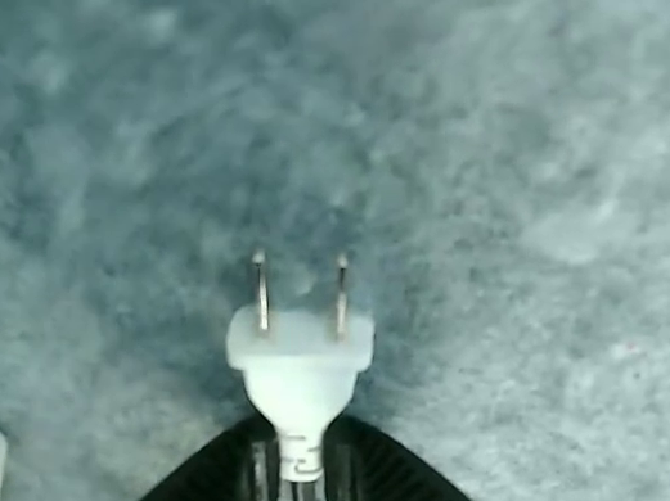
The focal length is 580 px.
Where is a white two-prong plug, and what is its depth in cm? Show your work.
Location: (300, 360)
Edge pixels: (228, 337), (355, 383)
Apparent span = √((355 - 228)² + (383 - 337)²) = 135 px
True span ≈ 2.7 cm
Distance = focal length × true span / apparent span = 580 × 2.7 / 135 = 11.6 cm
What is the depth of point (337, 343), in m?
0.115
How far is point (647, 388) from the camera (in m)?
0.122
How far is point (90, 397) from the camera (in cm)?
12.9
